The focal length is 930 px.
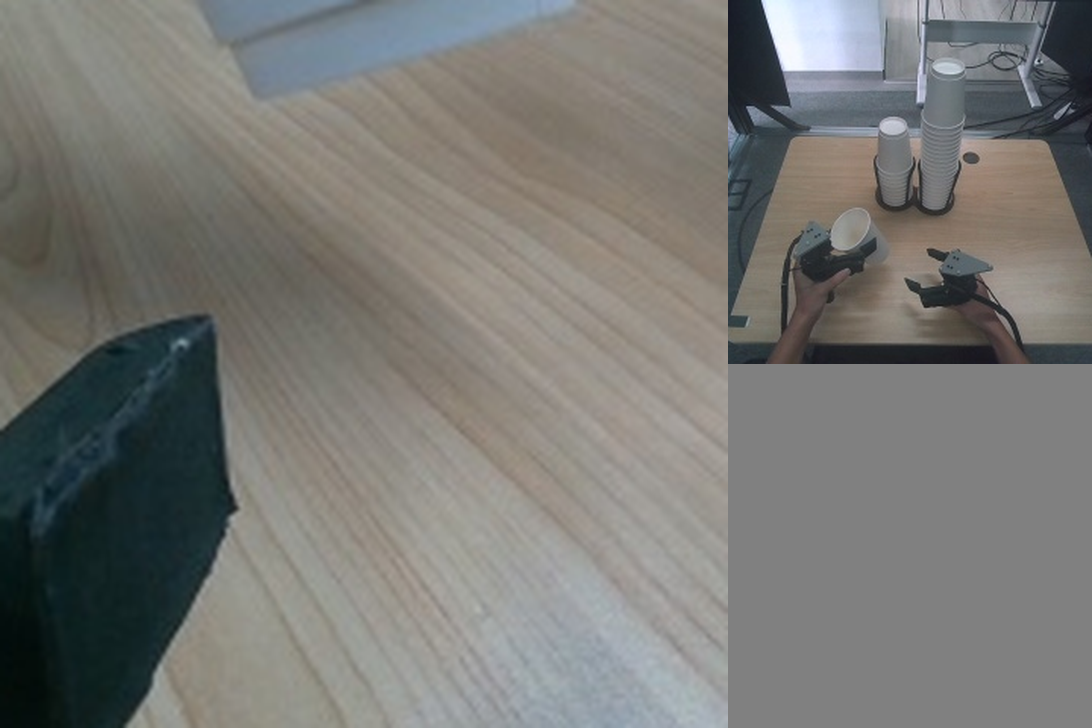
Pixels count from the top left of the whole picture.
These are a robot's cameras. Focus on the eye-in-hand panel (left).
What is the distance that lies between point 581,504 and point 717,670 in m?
0.038

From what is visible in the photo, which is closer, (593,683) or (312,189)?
(593,683)

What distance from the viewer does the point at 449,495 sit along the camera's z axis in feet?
0.562

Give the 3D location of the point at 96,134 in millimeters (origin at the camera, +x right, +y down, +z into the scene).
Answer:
(-79, -70, 289)

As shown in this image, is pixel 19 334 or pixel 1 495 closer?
pixel 1 495

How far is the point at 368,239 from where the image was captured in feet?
0.768

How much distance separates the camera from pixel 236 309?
219 mm

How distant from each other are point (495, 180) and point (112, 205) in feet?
0.338

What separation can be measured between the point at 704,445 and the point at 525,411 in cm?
3.6

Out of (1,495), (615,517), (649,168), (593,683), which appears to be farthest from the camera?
(649,168)

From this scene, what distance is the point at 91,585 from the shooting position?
0.244 ft

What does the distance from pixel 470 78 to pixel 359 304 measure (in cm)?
12.0

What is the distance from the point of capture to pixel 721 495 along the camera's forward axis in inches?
6.43

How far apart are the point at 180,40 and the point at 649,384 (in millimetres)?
230

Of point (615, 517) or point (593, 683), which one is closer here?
point (593, 683)

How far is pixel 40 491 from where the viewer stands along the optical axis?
2.73 inches

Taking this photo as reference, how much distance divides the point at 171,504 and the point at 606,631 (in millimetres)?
87

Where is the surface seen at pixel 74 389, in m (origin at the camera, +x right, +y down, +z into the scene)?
(-0.025, 0.002, 0.086)

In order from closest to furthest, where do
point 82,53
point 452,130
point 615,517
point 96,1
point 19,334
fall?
point 615,517 → point 19,334 → point 452,130 → point 82,53 → point 96,1

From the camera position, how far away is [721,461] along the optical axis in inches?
6.66

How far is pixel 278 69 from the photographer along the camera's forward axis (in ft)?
0.531

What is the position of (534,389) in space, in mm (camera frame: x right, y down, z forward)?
(36, 5, 189)

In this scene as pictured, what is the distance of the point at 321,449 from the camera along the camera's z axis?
0.604 ft
